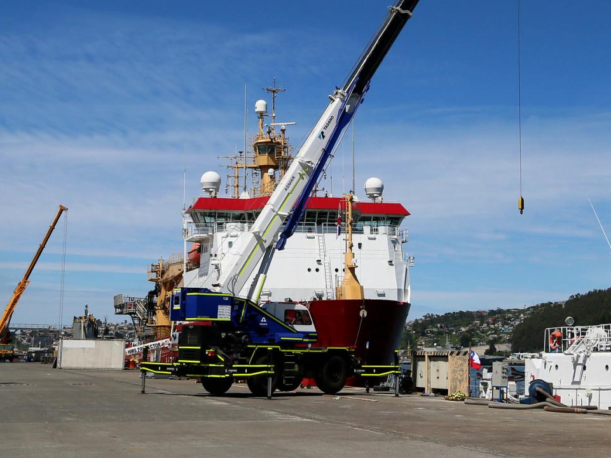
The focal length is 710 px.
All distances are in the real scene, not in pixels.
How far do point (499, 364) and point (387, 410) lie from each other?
6648mm

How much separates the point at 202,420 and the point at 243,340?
7.46m

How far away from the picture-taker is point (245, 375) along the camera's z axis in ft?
70.6

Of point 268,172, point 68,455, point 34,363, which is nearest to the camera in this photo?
point 68,455

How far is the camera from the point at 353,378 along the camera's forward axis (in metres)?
29.2

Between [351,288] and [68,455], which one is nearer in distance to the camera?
[68,455]

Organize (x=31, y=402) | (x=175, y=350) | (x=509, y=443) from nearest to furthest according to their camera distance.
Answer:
(x=509, y=443)
(x=31, y=402)
(x=175, y=350)

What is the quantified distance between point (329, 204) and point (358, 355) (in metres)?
9.75

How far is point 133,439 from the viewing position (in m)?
11.5

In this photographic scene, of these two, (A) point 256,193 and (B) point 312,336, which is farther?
(A) point 256,193

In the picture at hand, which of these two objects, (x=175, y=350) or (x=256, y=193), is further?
(x=256, y=193)

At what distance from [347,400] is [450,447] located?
10.5 meters

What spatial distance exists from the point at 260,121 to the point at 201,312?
25611mm

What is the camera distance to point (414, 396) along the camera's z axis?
25210 millimetres

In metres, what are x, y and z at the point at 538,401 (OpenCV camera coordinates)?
(6.61, 4.90, 20.17)

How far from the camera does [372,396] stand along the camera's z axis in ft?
79.3

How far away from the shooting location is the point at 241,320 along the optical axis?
22.4 m

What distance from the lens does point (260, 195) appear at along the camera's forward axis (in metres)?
37.0

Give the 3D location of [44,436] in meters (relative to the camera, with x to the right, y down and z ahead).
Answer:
(-4.34, 3.46, 11.81)

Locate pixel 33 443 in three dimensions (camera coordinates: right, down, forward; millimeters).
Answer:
(-4202, 3318, 10946)

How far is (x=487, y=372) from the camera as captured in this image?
94.3 feet

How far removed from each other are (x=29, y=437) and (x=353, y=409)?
28.9ft

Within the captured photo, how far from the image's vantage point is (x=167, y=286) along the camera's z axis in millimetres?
60354
